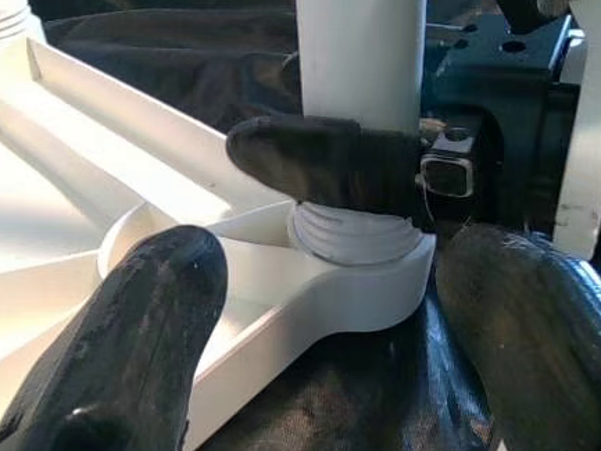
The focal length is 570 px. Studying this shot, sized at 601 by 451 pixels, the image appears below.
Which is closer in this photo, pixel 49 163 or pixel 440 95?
pixel 440 95

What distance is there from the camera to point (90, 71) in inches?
11.16

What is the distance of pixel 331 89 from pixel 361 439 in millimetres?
102

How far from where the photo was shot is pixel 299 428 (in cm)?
17.4

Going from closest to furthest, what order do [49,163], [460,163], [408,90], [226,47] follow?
[460,163] < [408,90] < [49,163] < [226,47]

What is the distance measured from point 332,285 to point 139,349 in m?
0.117

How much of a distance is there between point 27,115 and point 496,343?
10.10 inches

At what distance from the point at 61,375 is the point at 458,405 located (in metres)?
0.142

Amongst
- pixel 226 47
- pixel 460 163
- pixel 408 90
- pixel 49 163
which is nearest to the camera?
pixel 460 163

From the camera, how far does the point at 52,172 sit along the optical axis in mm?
256

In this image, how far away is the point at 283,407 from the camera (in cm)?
17.9

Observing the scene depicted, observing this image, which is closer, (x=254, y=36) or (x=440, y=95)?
(x=440, y=95)

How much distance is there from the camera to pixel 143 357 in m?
0.065

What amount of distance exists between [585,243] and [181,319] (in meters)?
0.093

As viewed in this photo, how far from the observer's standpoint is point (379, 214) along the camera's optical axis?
0.168m

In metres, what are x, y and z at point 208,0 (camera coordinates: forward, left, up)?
(0.427, 0.069, 0.171)

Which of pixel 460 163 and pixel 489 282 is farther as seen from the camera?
pixel 460 163

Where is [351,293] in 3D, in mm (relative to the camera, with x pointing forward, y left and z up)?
(182, -17, -22)

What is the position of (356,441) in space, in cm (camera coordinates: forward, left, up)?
(17.0, -1.7, -6.4)

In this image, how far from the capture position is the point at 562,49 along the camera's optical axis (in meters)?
0.133

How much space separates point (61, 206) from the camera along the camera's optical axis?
9.28 inches

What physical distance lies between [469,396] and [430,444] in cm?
2.1

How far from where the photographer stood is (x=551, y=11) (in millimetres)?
107
